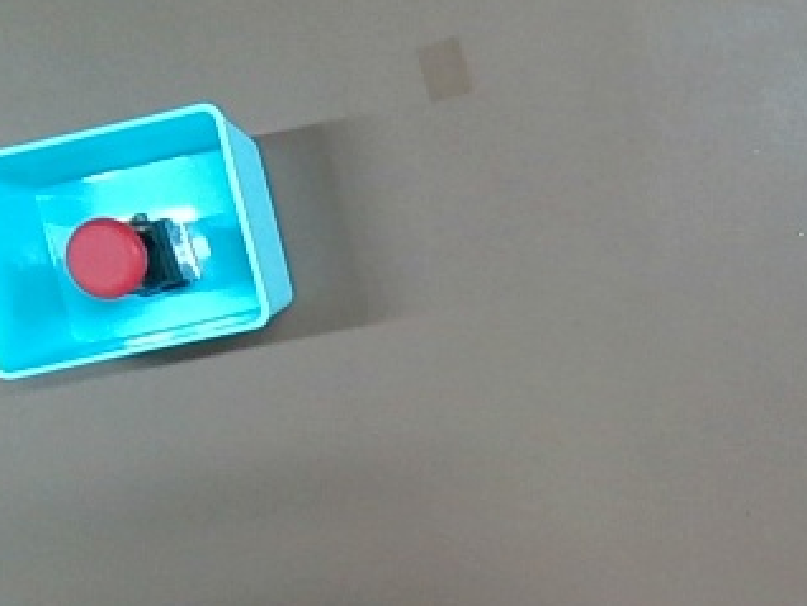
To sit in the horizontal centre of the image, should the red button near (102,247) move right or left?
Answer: right
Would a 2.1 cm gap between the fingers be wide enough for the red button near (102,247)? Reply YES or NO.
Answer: NO
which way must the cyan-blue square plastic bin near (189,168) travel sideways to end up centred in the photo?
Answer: right
